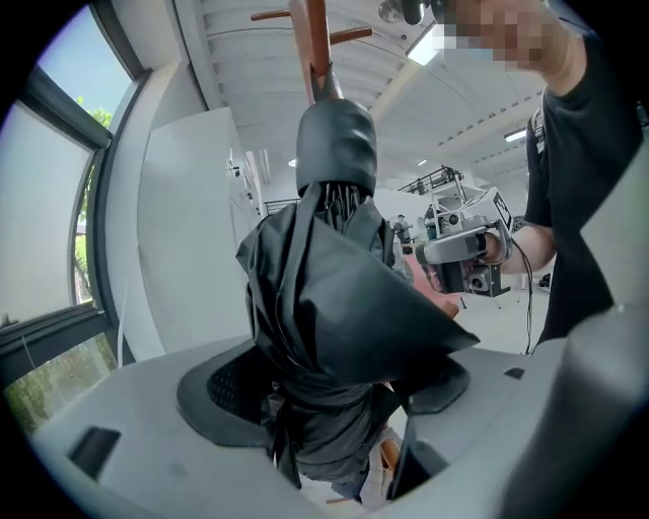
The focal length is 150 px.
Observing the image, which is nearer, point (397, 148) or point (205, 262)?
point (205, 262)

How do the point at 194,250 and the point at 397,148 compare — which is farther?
the point at 397,148

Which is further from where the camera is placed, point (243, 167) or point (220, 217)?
point (243, 167)

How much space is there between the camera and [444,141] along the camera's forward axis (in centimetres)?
204.4

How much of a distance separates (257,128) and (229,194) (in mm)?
1931

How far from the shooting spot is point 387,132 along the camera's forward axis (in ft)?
6.366

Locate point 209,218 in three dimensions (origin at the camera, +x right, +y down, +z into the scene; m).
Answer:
(-0.387, -0.135, 0.426)

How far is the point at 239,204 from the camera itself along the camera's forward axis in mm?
599

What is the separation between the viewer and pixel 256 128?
1.541m

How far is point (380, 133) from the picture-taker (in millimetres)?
1963

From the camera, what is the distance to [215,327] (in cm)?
40.7

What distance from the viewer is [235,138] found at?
572 millimetres

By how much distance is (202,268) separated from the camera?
1.318 ft

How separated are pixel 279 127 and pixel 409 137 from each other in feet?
6.976

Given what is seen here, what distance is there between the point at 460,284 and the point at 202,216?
0.676 m

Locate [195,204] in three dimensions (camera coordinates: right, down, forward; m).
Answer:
(-0.428, -0.180, 0.393)

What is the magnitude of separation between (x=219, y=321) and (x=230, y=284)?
13.0 centimetres

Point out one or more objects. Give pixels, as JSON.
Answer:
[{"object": "folded umbrella", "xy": [330, 273]}]
